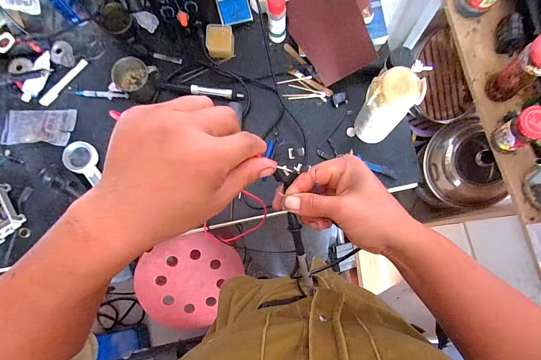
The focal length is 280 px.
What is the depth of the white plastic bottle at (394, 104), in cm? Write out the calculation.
Opposite edges: (418, 73), (356, 136)
Physical span ≈ 17.8 cm
Span in the image = sqrt((418 - 356)^2 + (136 - 73)^2) = 88 px
Depth = focal length * physical span / span in the image = 280 * 17.8 / 88 = 56.6 cm
